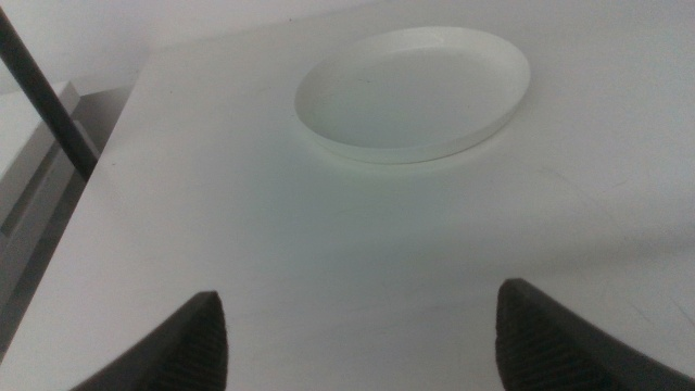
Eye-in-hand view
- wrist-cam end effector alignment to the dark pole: Left 9.6 in, up 1.3 in
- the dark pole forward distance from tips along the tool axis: 10.8 in
